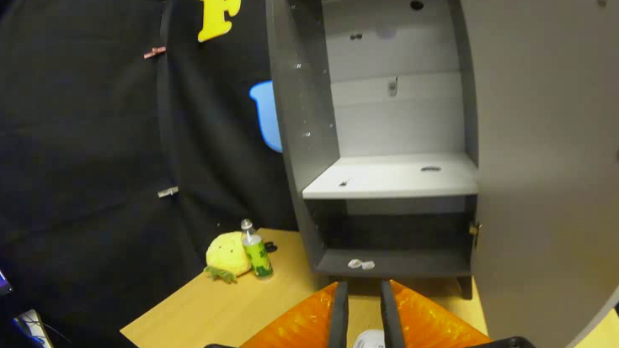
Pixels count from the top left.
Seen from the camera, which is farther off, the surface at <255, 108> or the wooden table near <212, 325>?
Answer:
the surface at <255, 108>
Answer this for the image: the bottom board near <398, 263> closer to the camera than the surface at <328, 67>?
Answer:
yes
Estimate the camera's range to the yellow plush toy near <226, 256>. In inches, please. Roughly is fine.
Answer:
30 inches
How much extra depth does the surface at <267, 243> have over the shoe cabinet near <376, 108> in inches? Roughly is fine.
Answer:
11 inches
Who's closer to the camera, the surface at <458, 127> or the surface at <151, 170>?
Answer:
the surface at <458, 127>
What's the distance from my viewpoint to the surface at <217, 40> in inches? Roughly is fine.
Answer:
35 inches
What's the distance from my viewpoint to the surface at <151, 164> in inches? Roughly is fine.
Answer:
39 inches
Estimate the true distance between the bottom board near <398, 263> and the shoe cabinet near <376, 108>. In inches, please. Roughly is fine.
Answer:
17 inches
